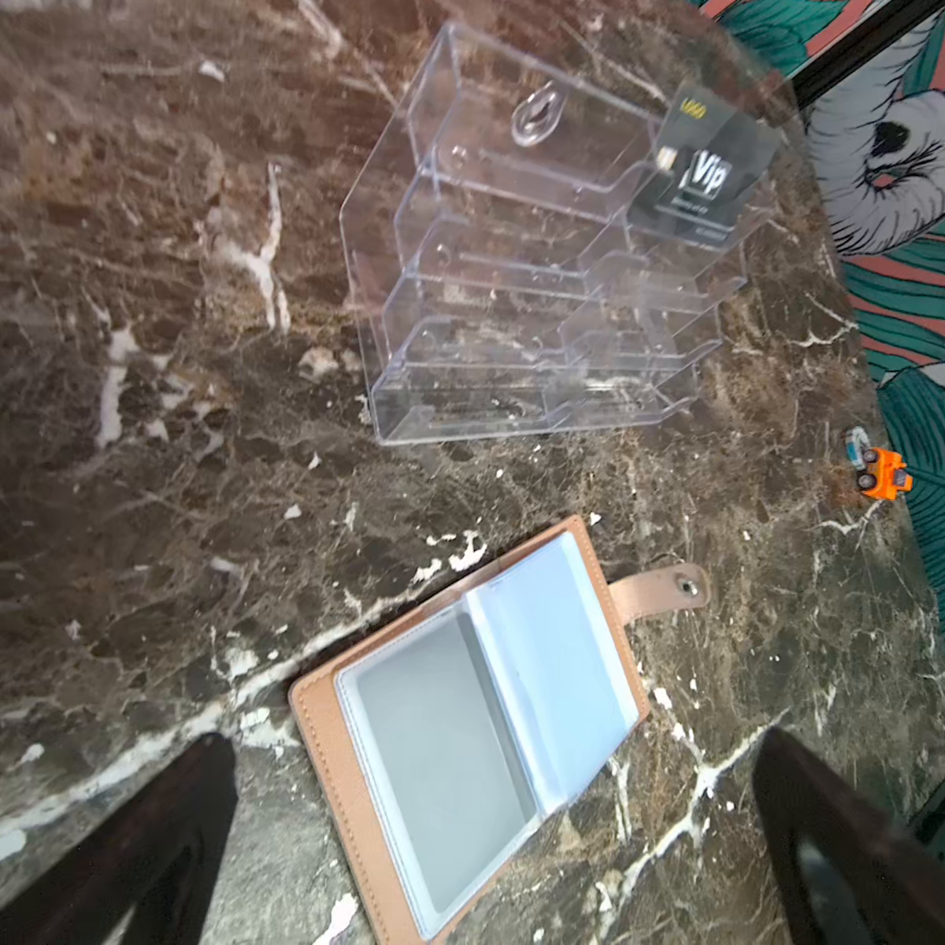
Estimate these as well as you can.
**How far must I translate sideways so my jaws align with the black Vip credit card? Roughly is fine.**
105 mm to the right

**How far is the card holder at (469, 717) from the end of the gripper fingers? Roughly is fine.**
about 128 mm

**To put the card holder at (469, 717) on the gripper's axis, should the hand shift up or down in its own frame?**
down

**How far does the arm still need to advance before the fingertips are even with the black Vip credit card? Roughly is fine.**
about 218 mm

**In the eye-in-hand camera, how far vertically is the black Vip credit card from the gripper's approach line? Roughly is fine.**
97 mm up

